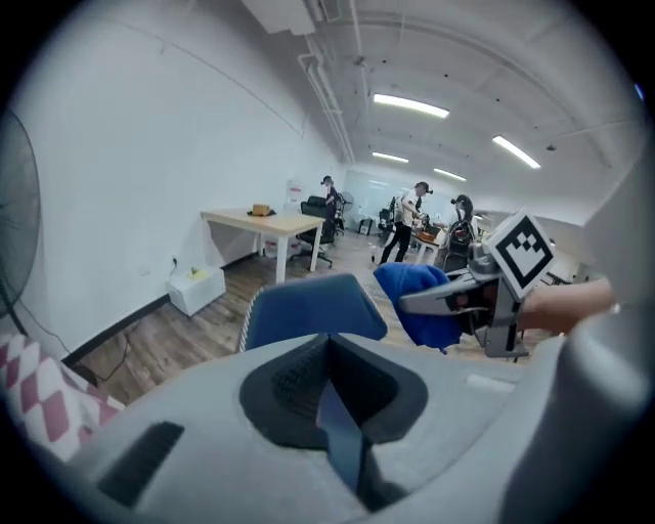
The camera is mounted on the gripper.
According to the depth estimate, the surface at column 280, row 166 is 226 centimetres from the camera.
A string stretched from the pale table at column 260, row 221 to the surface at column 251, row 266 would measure 109 centimetres.
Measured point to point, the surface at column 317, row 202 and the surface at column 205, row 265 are 197 centimetres apart.
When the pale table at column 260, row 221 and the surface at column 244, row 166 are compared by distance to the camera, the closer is the pale table at column 260, row 221.
